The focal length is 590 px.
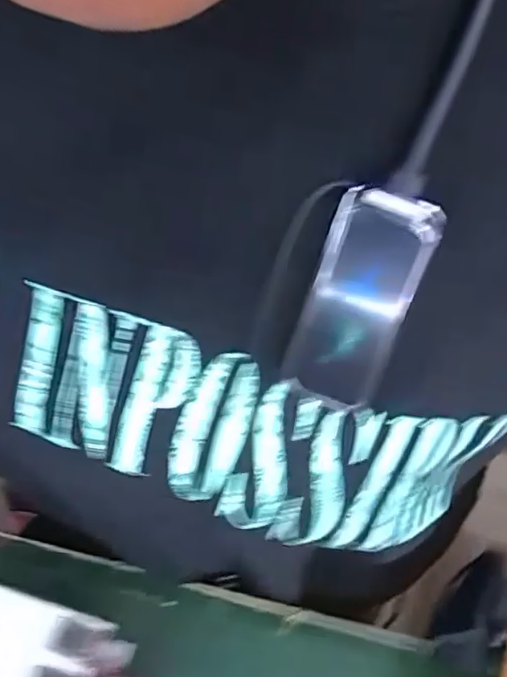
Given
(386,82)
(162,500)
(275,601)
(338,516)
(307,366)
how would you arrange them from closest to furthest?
(386,82), (307,366), (338,516), (162,500), (275,601)

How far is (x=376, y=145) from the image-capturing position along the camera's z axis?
0.520 ft

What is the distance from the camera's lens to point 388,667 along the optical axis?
300 mm

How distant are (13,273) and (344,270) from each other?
0.103 m

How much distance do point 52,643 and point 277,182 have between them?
18.5 centimetres

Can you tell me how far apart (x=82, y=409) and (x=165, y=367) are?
0.117 ft

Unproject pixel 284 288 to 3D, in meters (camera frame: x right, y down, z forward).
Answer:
(0.010, -0.015, 0.173)

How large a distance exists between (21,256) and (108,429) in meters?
0.064

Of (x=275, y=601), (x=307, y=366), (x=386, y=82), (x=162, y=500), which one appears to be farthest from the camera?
(x=275, y=601)

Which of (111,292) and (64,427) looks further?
(64,427)

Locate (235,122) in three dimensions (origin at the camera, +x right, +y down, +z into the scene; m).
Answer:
(-0.005, -0.059, 0.165)

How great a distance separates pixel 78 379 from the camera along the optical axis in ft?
0.676

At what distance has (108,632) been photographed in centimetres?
22.5

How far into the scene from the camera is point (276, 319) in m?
0.178

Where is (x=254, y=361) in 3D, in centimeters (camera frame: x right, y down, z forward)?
(0.1, 0.7, 18.9)

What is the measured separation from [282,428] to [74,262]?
83mm

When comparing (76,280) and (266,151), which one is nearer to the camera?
(266,151)

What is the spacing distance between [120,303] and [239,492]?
0.076 meters

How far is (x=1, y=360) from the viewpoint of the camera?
20.9cm

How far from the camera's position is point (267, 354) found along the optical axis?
18.5 cm

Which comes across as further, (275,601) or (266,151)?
(275,601)

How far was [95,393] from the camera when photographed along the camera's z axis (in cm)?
20.7

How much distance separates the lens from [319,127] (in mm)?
162
